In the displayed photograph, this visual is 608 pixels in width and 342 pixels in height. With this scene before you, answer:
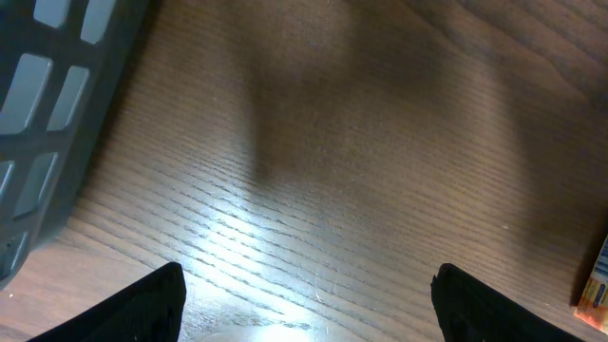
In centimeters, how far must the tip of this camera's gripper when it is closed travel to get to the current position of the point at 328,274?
9.4

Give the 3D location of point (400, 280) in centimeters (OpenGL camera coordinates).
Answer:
(5.7, -6.6, -18.6)

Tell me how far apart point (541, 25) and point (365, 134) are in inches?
4.56

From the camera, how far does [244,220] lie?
0.587ft

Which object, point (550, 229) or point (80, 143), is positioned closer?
point (80, 143)

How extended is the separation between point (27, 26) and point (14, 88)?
22 millimetres

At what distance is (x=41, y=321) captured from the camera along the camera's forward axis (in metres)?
0.18

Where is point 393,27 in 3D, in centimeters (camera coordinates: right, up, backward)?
(4.8, 7.9, -16.9)

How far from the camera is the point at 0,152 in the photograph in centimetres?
10.8

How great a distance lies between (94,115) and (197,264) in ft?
0.32

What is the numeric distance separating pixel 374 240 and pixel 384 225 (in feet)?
0.04

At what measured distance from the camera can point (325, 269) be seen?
184mm

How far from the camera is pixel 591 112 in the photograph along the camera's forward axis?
6.99 inches

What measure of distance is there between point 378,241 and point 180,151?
0.411 feet

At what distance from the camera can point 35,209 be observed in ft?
0.48

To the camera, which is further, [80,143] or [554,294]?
[554,294]

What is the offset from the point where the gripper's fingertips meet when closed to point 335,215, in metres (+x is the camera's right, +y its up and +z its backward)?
(0.018, 0.008, -0.085)

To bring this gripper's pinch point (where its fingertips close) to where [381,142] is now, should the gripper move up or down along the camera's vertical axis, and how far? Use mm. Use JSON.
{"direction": "up", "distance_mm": 50}

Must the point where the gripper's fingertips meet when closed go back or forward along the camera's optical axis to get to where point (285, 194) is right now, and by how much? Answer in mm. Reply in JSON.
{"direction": "forward", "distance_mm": 83}

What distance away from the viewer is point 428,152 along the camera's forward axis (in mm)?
177

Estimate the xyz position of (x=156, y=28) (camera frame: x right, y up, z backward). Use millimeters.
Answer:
(-81, 77, -165)

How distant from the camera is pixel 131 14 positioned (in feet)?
0.50

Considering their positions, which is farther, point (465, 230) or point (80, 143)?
point (465, 230)

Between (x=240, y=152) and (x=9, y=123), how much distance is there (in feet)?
0.31

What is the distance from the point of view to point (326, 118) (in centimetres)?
17.3
